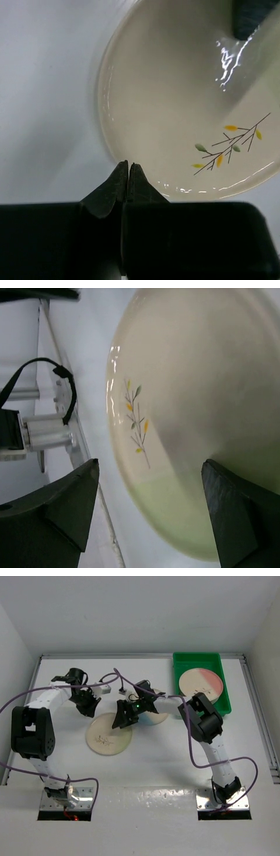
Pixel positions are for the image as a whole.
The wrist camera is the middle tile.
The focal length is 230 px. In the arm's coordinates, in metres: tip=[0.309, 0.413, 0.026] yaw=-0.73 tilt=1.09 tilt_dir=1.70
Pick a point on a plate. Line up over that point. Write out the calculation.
Plate: pixel (209, 387)
Spot straight below the gripper: (193, 452)
Error right in the picture ≈ 0.015 m
Error up in the picture ≈ 0.048 m
Picture right, in the arm's axes = (cos(yaw), sin(yaw)) = (cos(-0.73), sin(-0.73)) = (0.745, -0.667)
Picture up, in the arm's axes = (-sin(yaw), cos(yaw)) = (0.667, 0.745)
Move = error right · picture right + error up · picture up = 0.015 · (0.745, -0.667) + 0.048 · (0.667, 0.745) = (0.043, 0.026) m
Target = tip + move = (0.309, 0.413) + (0.043, 0.026) = (0.352, 0.439) m
Length of the move = √(0.043² + 0.026²) = 0.050 m
Lined up before the move (within 0.02 m)? 0.050 ≥ 0.02, so no
